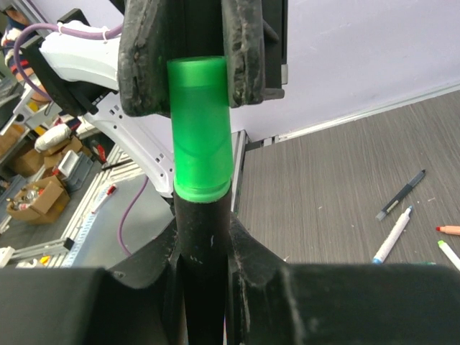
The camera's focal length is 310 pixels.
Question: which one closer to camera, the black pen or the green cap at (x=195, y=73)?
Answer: That's the green cap.

